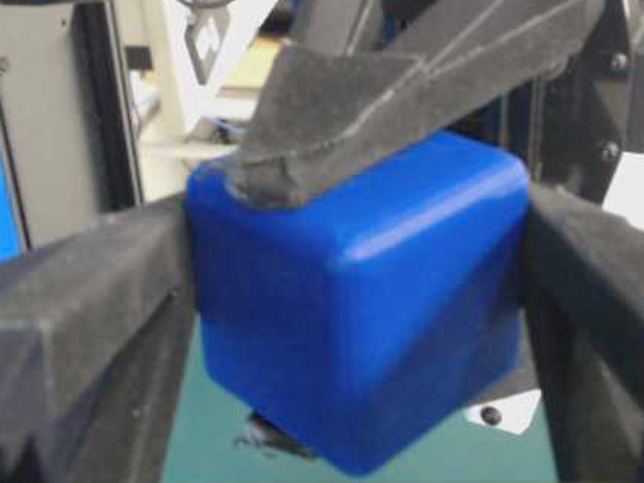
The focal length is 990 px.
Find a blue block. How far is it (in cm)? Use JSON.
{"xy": [362, 309], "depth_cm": 11.8}
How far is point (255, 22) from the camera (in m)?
1.258
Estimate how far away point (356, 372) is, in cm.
12.1
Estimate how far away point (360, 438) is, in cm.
12.5
